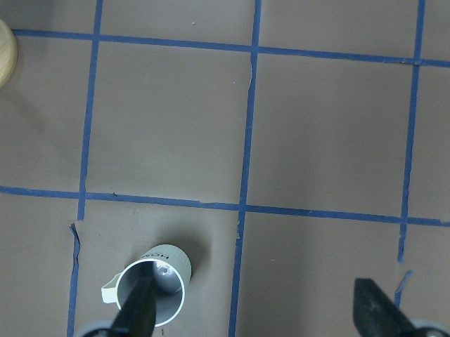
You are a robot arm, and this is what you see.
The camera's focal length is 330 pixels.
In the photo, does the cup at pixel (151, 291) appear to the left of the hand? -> Yep.
